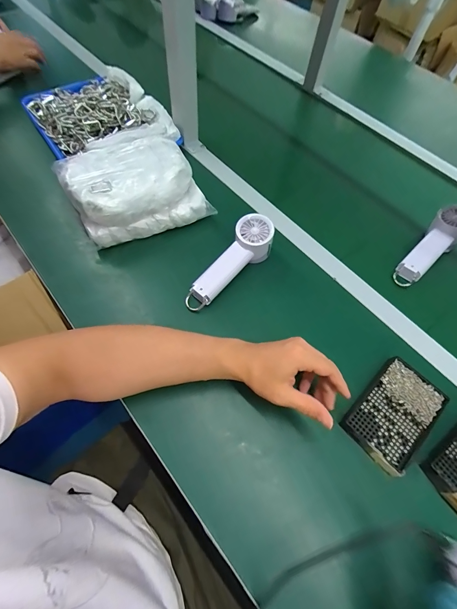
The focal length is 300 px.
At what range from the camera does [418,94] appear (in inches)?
39.51

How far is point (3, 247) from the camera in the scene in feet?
2.425

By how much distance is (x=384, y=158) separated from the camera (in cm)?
104.4

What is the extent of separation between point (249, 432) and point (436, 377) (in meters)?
0.312

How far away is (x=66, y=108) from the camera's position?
2.080 feet

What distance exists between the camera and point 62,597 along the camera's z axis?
256 mm

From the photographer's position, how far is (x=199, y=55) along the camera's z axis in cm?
122.5

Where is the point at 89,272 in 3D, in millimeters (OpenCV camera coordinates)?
(-241, -56, 518)

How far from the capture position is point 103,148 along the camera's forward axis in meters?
0.555

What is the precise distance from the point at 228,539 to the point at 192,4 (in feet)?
2.526

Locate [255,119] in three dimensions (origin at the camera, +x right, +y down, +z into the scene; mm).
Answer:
(111, -757, 1222)

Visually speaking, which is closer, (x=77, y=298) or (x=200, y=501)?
(x=200, y=501)

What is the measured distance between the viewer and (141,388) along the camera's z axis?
0.394m

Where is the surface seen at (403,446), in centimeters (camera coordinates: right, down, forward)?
(23.3, 19.0, 39.7)

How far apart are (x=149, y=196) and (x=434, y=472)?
0.564 metres

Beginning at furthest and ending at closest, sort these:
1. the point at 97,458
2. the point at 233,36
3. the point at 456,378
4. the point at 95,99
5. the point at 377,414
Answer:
1. the point at 233,36
2. the point at 95,99
3. the point at 97,458
4. the point at 456,378
5. the point at 377,414

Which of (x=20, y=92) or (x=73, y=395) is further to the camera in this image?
(x=20, y=92)

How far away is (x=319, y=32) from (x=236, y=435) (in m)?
0.928

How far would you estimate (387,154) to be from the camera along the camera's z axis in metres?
1.033

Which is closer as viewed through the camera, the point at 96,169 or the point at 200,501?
the point at 200,501

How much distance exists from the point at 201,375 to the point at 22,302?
319mm

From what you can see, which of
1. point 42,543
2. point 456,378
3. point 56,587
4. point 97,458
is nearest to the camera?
point 56,587

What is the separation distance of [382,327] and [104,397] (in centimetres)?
45.5
